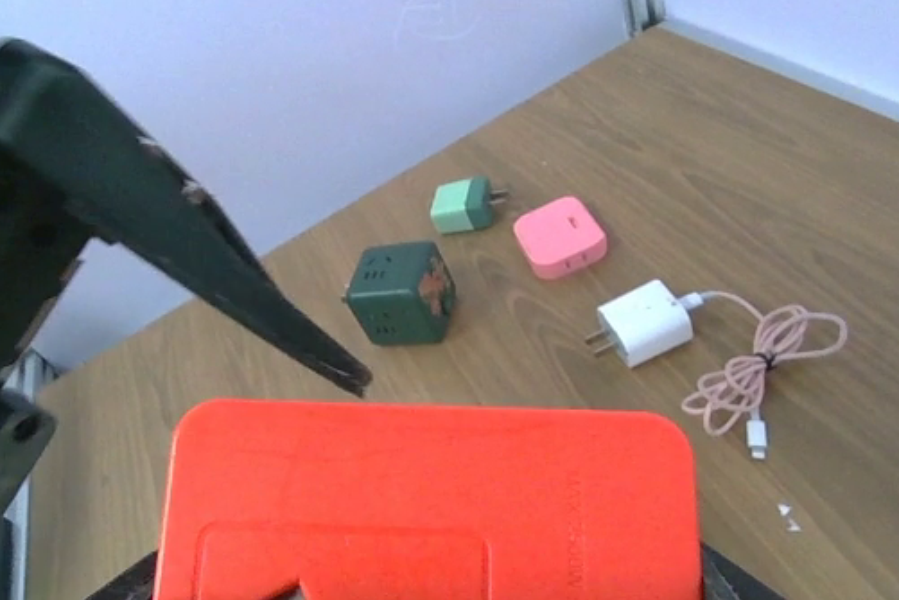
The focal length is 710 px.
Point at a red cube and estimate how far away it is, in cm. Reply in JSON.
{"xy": [426, 572], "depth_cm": 7.6}
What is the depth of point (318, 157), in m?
0.687
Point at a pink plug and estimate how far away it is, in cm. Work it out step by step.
Location: (562, 238)
Edges: (526, 254), (596, 221)
Apparent size = √((596 − 526)² + (254 − 221)²) = 77 px
Actual size ≈ 5.6 cm
Distance from the camera = focal length × actual size / apparent size = 710 × 5.6 / 77 = 51.6 cm
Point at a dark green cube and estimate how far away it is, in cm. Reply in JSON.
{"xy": [402, 290], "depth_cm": 47.4}
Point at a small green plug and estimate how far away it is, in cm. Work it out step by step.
Location: (465, 203)
Edges: (431, 211), (499, 200)
Apparent size = √((499 − 431)² + (211 − 200)²) = 69 px
Actual size ≈ 5.8 cm
Distance from the camera = focal length × actual size / apparent size = 710 × 5.8 / 69 = 59.7 cm
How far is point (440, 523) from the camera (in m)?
0.077
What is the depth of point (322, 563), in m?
0.076
